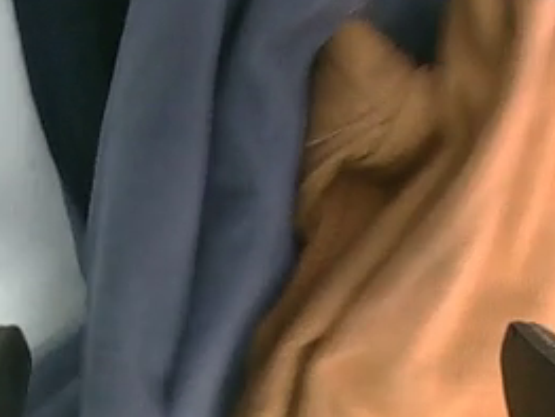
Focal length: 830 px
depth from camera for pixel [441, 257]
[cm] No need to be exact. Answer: Roughly 17 cm
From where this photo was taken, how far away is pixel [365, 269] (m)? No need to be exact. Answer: Roughly 0.17 m
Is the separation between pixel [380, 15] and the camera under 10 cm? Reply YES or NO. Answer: NO
